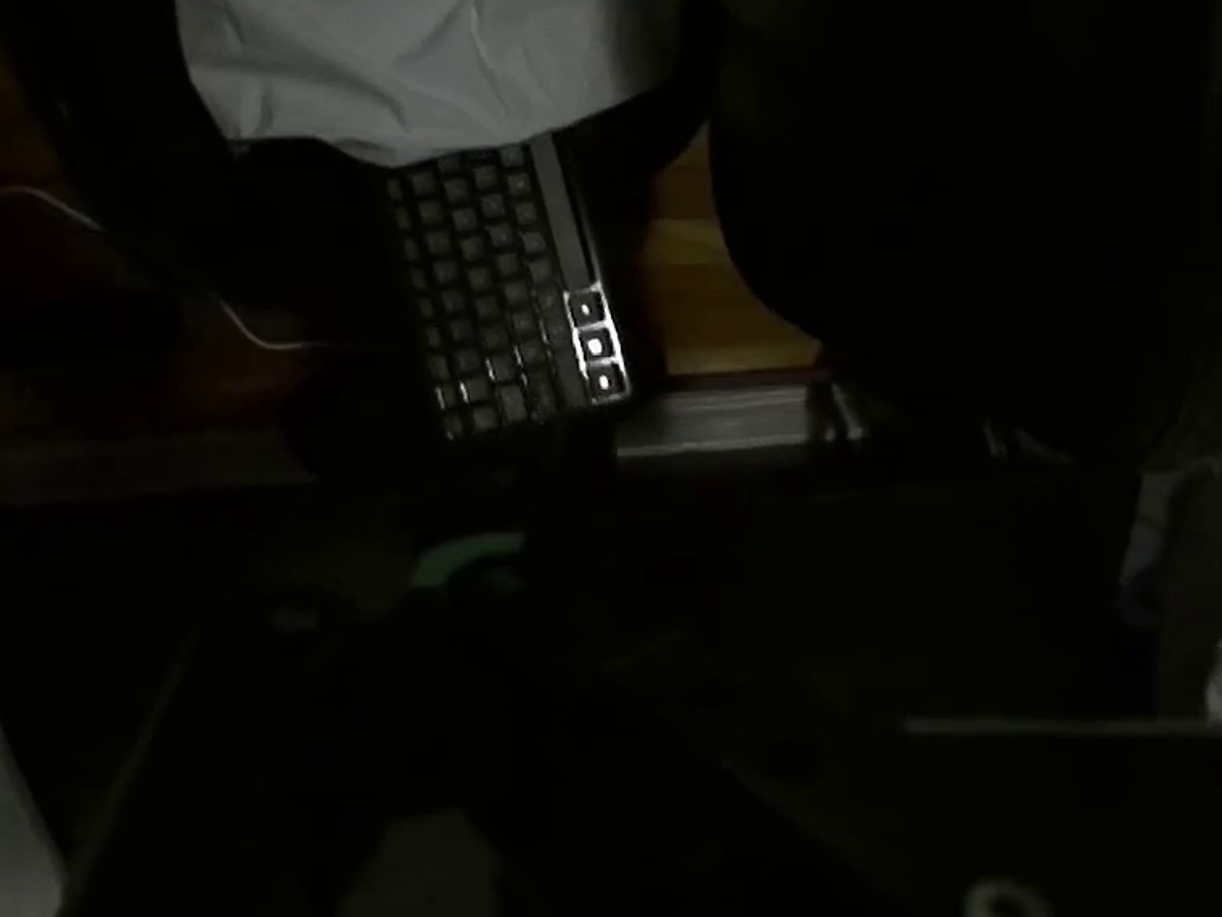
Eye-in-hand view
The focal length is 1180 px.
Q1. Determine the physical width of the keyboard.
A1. About 117 mm.

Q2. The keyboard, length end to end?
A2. About 176 mm.

